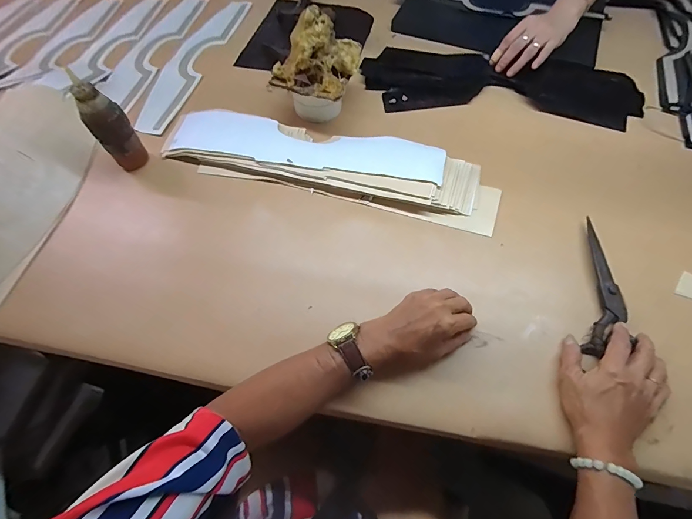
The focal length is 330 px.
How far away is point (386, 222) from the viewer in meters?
0.492

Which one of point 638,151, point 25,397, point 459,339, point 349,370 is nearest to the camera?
point 349,370

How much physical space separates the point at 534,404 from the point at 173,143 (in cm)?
62.0

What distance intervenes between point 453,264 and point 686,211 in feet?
1.217

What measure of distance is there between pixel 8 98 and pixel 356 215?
0.600 meters

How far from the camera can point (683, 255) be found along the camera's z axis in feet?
1.495

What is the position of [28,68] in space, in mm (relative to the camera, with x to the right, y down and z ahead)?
(-638, -384, 668)

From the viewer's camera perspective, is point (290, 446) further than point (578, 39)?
No

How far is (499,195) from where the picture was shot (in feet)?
1.647

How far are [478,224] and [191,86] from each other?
0.583 m

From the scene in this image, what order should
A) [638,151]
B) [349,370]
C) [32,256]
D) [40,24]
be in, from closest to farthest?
[349,370] → [32,256] → [638,151] → [40,24]

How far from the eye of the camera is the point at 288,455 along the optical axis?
0.539 meters

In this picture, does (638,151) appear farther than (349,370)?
Yes

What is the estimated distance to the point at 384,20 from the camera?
2.367 feet

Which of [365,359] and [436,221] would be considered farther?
[436,221]

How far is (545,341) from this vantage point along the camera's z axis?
1.315 ft

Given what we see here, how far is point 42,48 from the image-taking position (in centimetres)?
70.3

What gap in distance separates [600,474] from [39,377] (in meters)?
0.870

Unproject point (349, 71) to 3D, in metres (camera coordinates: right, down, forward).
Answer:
(0.005, -0.295, 0.521)

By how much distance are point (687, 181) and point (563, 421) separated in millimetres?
450

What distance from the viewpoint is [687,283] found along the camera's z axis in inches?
17.11

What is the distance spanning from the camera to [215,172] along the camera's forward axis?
52.5 centimetres

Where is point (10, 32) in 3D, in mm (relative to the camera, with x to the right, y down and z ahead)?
(-708, -479, 702)
